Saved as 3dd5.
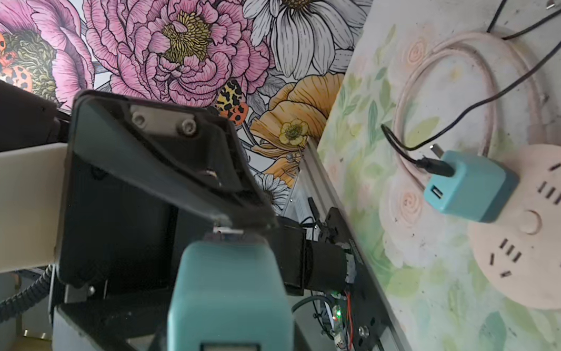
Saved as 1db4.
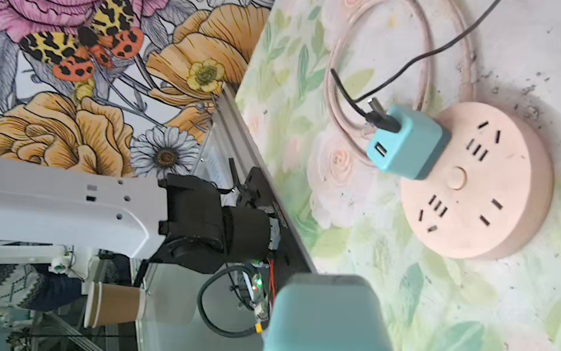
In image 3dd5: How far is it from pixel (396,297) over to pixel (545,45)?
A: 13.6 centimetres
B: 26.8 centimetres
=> B
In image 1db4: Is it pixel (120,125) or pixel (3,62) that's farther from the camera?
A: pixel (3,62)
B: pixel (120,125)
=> B
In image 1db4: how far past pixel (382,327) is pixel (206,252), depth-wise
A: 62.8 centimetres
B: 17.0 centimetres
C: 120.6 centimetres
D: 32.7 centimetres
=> D
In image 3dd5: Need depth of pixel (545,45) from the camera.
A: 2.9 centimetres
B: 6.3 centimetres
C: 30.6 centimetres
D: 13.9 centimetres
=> C
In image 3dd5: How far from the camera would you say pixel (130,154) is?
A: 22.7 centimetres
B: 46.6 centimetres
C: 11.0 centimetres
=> C
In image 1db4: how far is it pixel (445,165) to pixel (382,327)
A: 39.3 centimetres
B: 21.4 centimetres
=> B
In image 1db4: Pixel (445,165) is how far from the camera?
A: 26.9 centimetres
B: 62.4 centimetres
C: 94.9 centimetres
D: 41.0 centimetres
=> A
